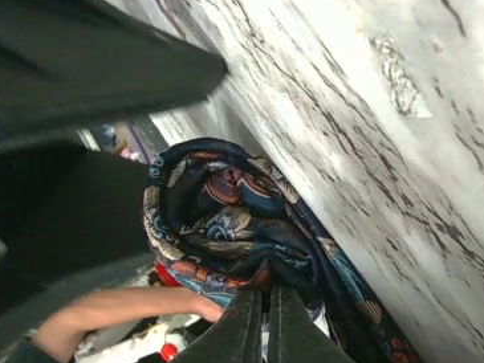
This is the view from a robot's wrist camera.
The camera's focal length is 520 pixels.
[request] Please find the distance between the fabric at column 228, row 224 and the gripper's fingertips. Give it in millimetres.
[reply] roughly 25 millimetres
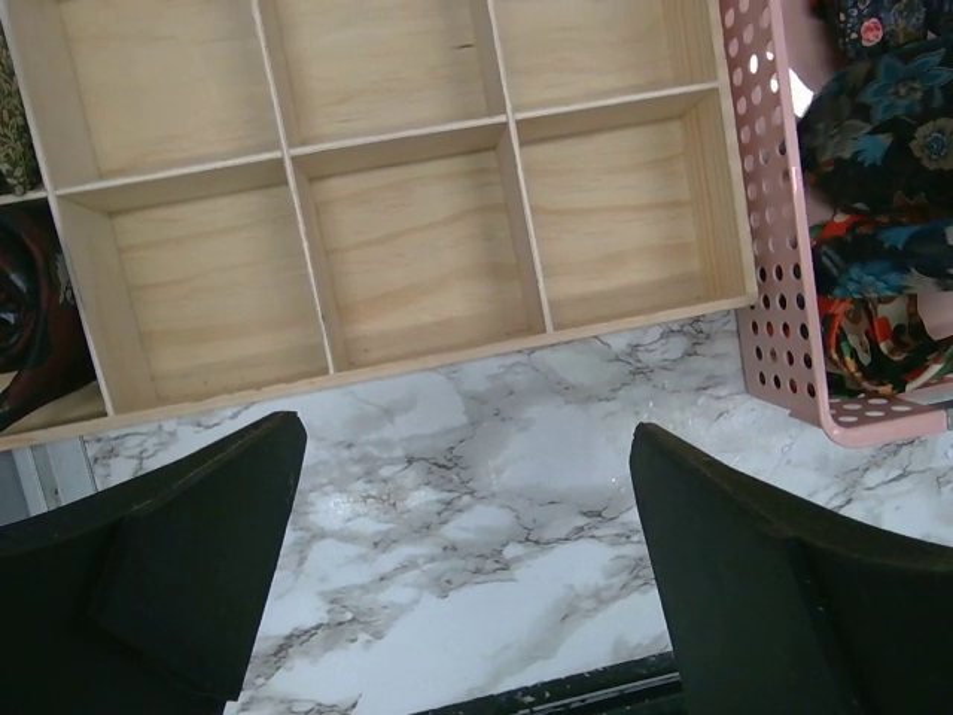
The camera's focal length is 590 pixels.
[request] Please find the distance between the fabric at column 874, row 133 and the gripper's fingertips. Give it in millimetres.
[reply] roughly 279 millimetres
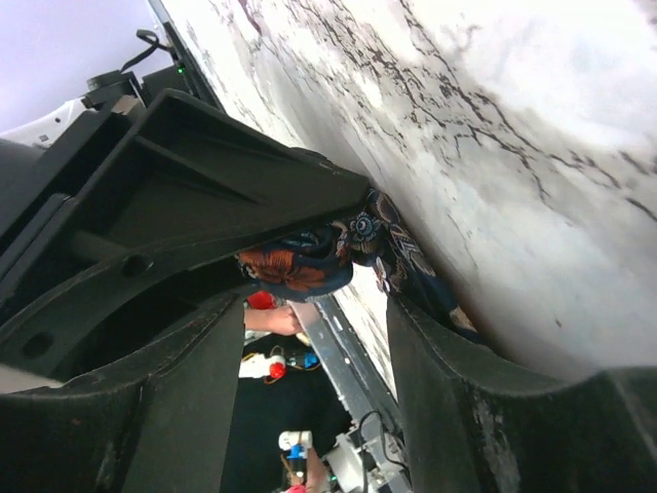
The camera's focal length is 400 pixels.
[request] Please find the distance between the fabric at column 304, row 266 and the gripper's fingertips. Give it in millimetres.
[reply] roughly 16 millimetres
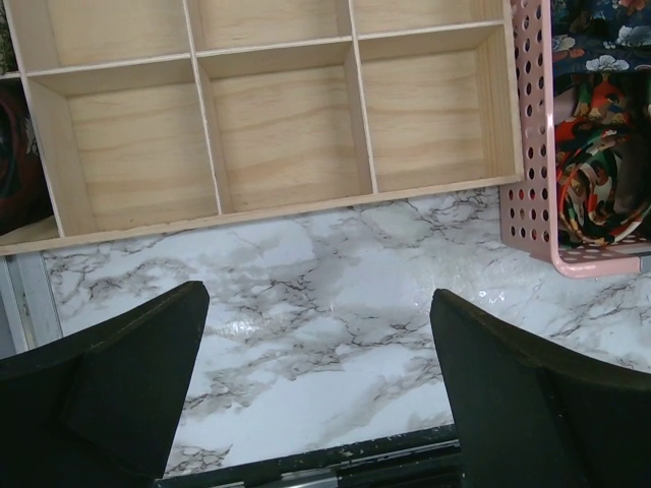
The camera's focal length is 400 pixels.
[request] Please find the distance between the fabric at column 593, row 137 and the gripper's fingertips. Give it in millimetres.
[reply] roughly 262 millimetres
